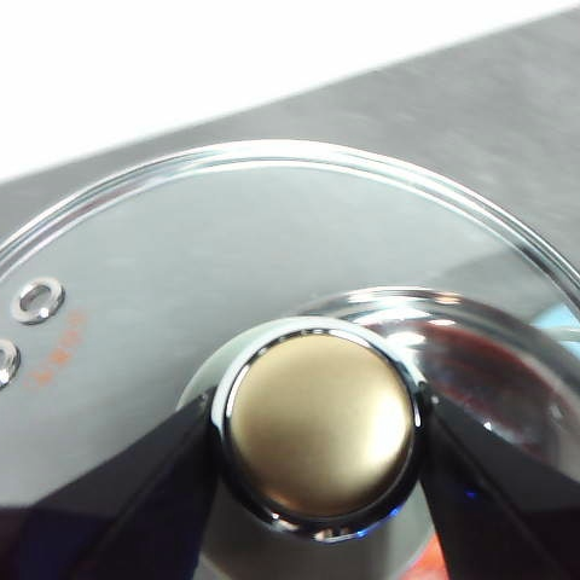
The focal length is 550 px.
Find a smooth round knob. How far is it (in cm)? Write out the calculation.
Pixel: (322, 434)
Endpoints: (230, 425), (412, 425)
Apparent size = 412 - 230 = 182 px
Physical size ~ 3.6 cm
Distance = focal length * physical size / apparent size = 550 * 3.6 / 182 = 10.9 cm
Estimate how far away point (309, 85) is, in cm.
77.3
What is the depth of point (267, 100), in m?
0.763
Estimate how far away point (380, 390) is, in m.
0.110
